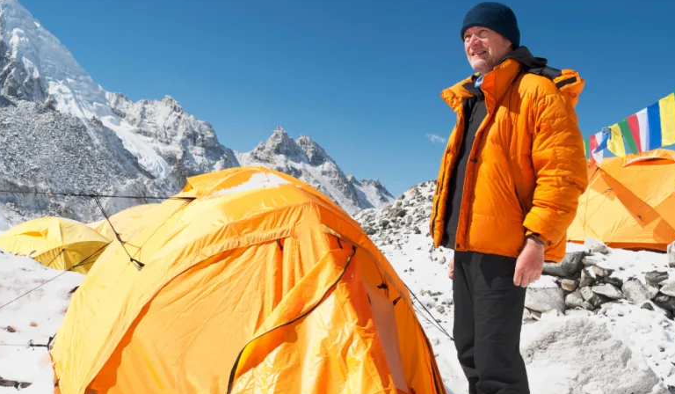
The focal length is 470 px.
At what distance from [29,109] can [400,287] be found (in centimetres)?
7500

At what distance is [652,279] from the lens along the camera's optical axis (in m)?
7.06

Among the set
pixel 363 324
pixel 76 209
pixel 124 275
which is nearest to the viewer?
pixel 363 324

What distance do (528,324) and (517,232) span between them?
3.86m

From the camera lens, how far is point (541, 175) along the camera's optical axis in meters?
2.42

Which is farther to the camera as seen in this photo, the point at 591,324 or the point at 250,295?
the point at 591,324

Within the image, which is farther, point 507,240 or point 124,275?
point 124,275

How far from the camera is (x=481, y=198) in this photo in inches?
103

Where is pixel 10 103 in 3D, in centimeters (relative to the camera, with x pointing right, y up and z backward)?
(-4160, 1204, -6337)

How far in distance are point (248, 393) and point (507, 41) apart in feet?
9.06

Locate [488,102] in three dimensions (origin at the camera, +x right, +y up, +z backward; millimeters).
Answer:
(854, 534, -2595)

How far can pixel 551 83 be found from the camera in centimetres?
244

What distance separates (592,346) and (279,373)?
3362mm

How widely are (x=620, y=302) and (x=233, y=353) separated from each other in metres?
6.22

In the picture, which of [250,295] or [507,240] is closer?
[507,240]

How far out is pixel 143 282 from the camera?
404 cm

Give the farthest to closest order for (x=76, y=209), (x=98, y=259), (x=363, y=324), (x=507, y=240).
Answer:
(x=76, y=209) → (x=98, y=259) → (x=363, y=324) → (x=507, y=240)

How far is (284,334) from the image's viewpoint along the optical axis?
11.0 ft

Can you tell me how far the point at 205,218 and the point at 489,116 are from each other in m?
2.69

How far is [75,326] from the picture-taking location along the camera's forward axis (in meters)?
4.73

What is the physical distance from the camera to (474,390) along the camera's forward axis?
110 inches

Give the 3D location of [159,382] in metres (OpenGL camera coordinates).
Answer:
(-1.31, -1.37, -3.65)

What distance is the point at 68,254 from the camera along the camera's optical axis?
1600 centimetres
